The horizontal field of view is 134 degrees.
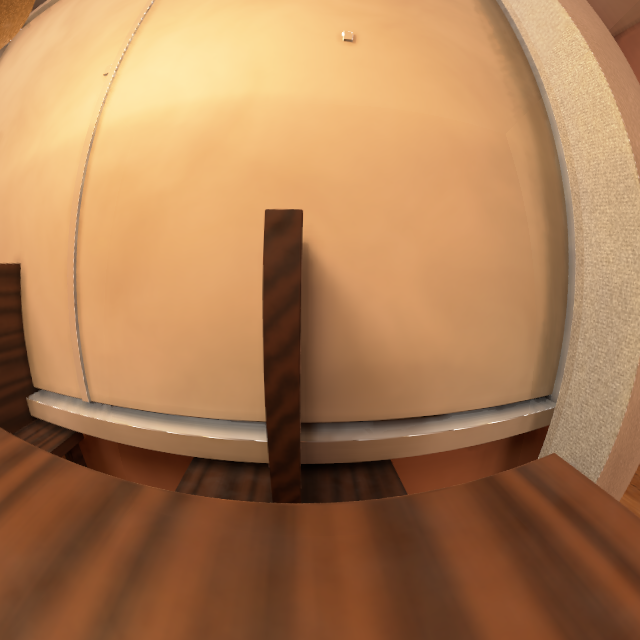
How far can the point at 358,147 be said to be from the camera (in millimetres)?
484

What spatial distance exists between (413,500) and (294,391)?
22.2cm

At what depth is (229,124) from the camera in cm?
45.7

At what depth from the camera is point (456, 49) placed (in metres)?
0.443

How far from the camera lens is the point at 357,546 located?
88 millimetres

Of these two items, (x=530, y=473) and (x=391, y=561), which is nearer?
(x=391, y=561)

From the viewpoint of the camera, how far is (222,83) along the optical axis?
43.6cm

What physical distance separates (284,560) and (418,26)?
1.052 metres

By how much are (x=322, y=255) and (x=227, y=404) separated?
0.365 metres

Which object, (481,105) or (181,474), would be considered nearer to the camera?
(481,105)

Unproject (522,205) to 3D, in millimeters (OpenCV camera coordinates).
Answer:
(515, -291, 523)

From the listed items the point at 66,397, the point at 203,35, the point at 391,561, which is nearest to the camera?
the point at 391,561

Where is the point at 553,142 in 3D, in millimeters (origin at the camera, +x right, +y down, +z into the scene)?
(723, -549, 499)

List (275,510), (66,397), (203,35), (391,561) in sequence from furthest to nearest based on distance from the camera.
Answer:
(66,397)
(203,35)
(275,510)
(391,561)

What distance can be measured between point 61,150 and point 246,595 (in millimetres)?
969

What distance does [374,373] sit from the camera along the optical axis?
554 millimetres

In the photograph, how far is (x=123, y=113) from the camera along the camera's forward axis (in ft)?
1.384

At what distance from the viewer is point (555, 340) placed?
0.584m

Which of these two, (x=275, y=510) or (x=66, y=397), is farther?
(x=66, y=397)

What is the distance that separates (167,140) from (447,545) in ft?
2.398

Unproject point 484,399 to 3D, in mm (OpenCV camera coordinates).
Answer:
(415, 200, 587)

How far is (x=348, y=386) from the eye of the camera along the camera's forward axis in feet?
1.818

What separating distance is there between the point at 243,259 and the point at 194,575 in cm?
49.8
